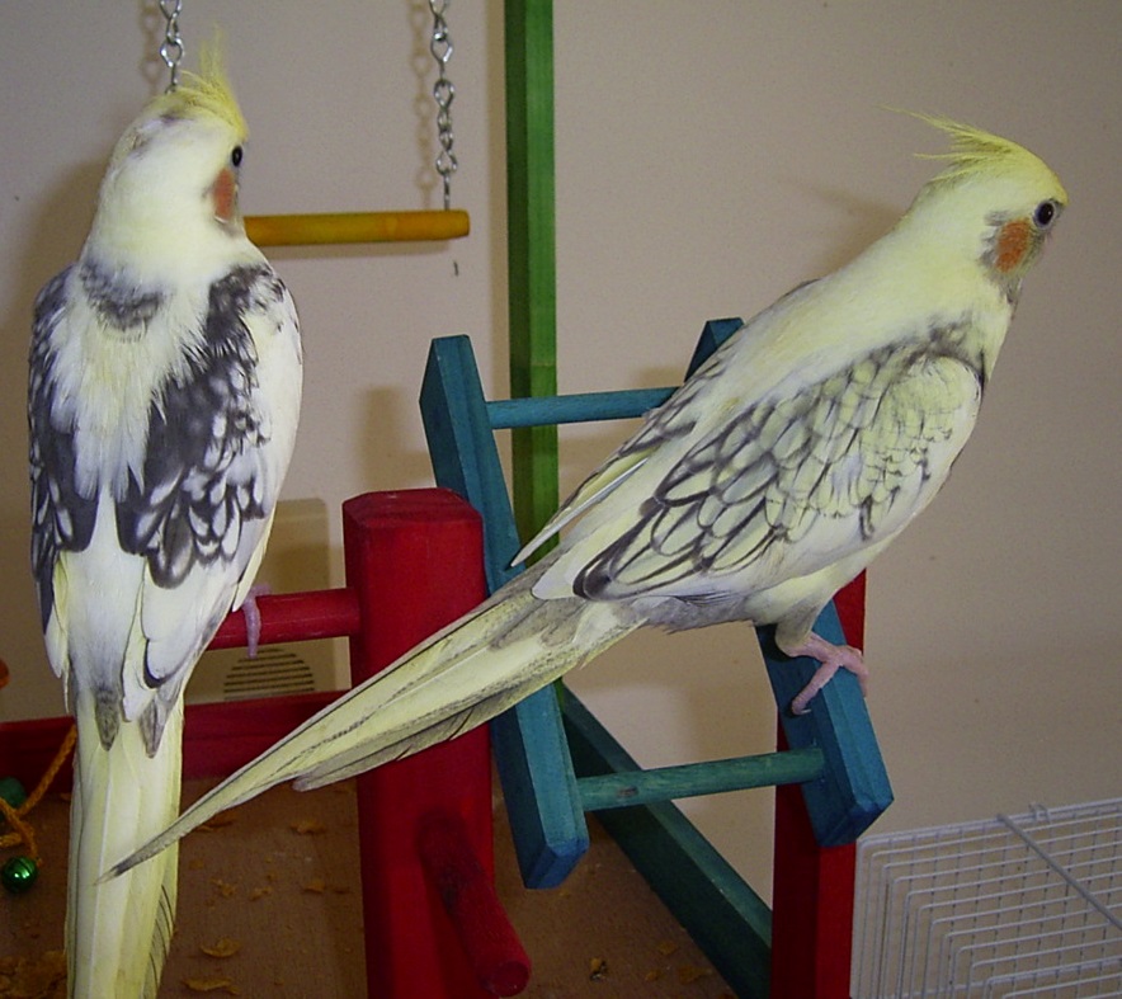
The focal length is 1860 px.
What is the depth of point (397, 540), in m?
0.54
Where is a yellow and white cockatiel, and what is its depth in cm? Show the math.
Pixel: (732, 477)
Edges: (123, 866), (1060, 211)
Size in pixels = sqrt((1060 - 123)^2 + (866 - 211)^2) = 1143 px
True size: about 30.5 cm
Depth = focal length * true size / size in pixels = 1860 * 30.5 / 1143 = 49.6 cm
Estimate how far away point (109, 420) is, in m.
0.51
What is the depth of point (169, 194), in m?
0.52
